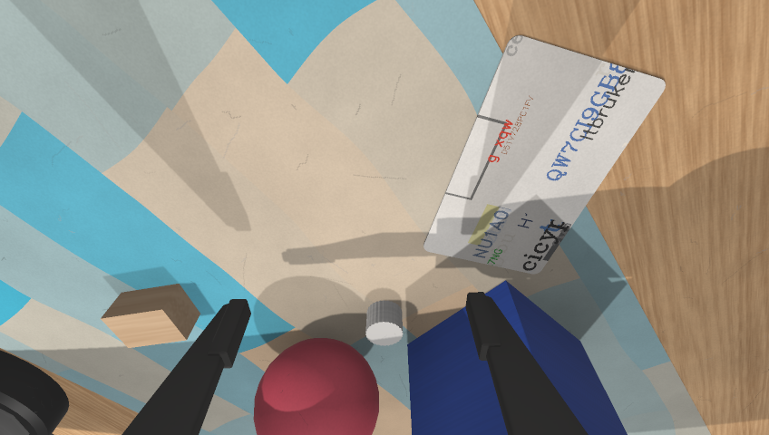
How far forward until the jaws are level with the card? Answer in cm.

2.2 cm.

so is the ball left of the tool tip or what

Yes.

Say whether the card is left of the gripper.

No.

left/right distance from the fingertips to the cap
Answer in cm.

Right 1.0 cm.

In this image, how far are the gripper's fingertips from the block near (151, 315)? Answer in cm.

9.2 cm.

If the gripper moves 1 cm in the direction it points, is it still short of point (158, 45), or not?

Yes.

Relative to the hand, does point (410, 362) fall on the left or right?

Right.

From the fingertips, how far forward (along the gripper axis) is the cap? Answer in cm.

1.3 cm.

